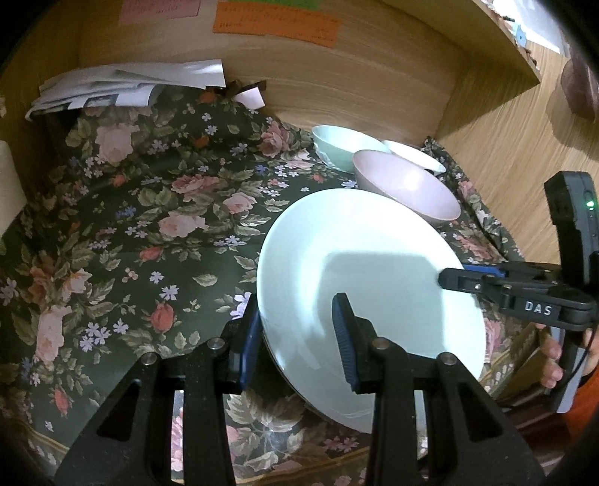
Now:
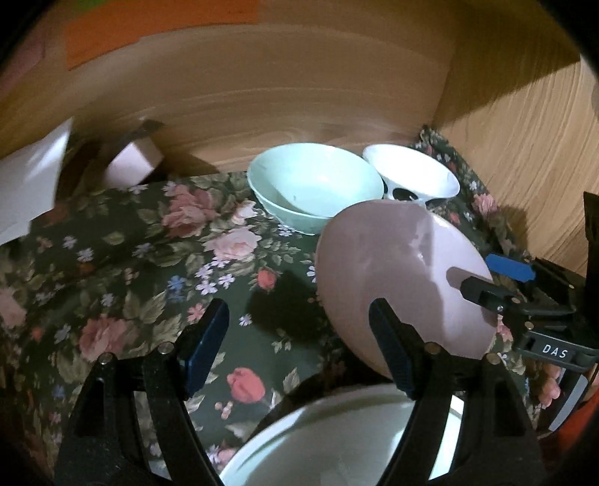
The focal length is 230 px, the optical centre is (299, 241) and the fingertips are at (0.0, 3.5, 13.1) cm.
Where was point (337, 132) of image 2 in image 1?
[366, 127]
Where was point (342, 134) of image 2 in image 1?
[369, 129]
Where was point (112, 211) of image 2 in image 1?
[238, 114]
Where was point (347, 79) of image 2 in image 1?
[378, 94]
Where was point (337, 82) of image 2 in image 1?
[371, 94]
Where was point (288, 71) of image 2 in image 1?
[343, 81]
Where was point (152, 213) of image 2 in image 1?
[257, 127]
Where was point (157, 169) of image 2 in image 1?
[261, 109]
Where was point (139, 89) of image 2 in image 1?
[257, 63]
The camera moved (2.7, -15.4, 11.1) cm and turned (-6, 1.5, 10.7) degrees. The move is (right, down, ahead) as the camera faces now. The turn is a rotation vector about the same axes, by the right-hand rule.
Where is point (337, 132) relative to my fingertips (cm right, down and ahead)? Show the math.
In image 1: (366, 127)
Lens distortion: too large to triangulate
Depth: about 29.4 cm
Right of the camera: about 5.4 cm
Down from the camera: about -15.3 cm
From the fingertips = (right, down, depth) - fingertips = (5.4, -15.3, 29.4) - (0.0, 3.5, 13.1) = (5.4, -18.8, 16.3) cm
Is that point where the fingertips would close? no
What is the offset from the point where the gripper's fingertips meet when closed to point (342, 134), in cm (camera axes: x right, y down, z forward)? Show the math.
In image 1: (369, 129)
Lens distortion: too large to triangulate
Depth: about 29.9 cm
Right of the camera: about 6.1 cm
Down from the camera: about -15.3 cm
From the fingertips = (right, down, depth) - fingertips = (6.1, -15.3, 29.9) - (0.0, 3.5, 13.1) = (6.1, -18.8, 16.8) cm
Is that point where the fingertips would close? no
